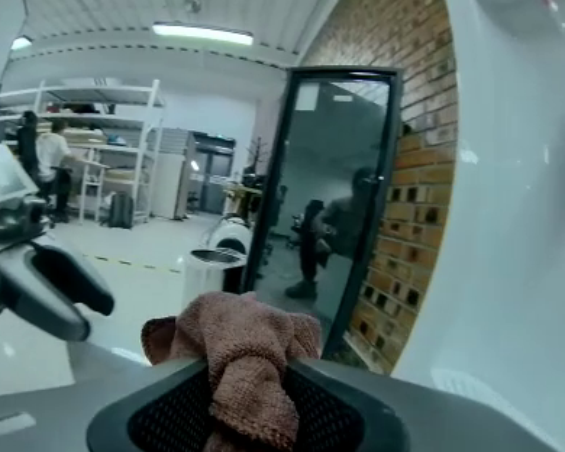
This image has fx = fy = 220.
1. Length of the straight line joining the cloth located at [242, 362] and the point at [336, 289]?
A: 0.62 m B: 0.42 m
A
2. depth from camera for the cloth located at [242, 362]
A: 0.17 m B: 0.07 m C: 0.05 m D: 0.11 m
B
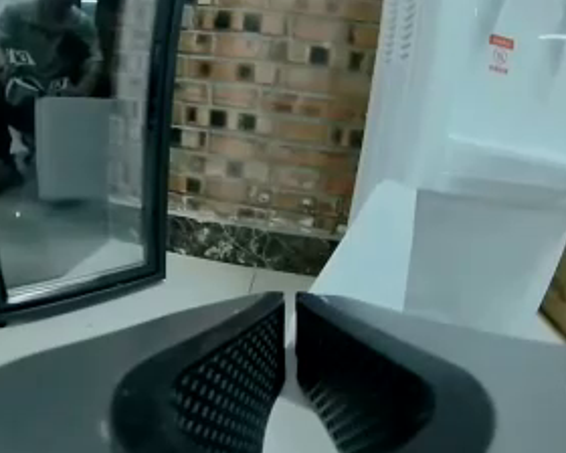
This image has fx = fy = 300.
3. Length of the straight line joining the dispenser located at [508, 33] and the point at [43, 312]?
A: 1.87 m B: 0.88 m
B
4. depth from camera for the dispenser located at [508, 33]
A: 0.37 m B: 0.25 m C: 0.17 m
B
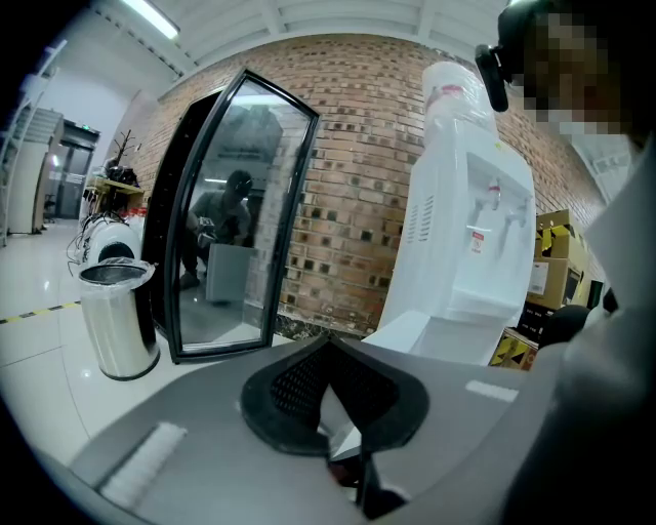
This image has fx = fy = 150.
5. Length of the straight line joining the dispenser located at [462, 236] and the point at [373, 193]?
A: 0.93 m B: 0.49 m
B
6. depth from camera for the dispenser located at [462, 236]
A: 0.46 m B: 0.93 m C: 1.85 m D: 0.23 m
D
